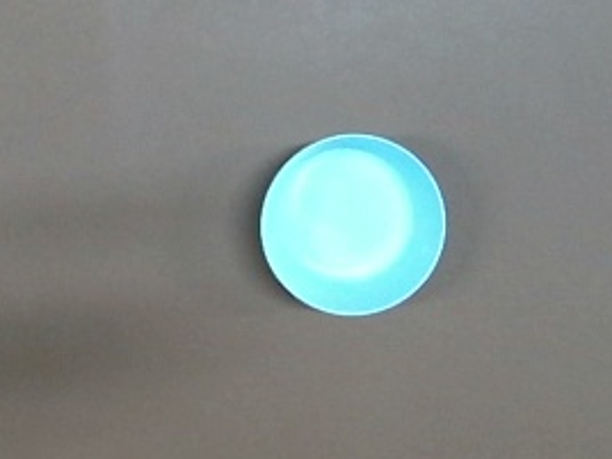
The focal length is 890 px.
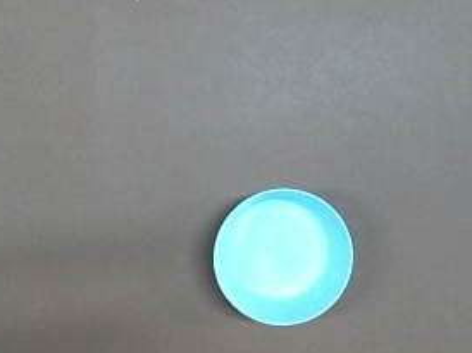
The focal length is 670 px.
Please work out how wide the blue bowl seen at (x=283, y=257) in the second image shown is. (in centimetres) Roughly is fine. Just about 12 centimetres.
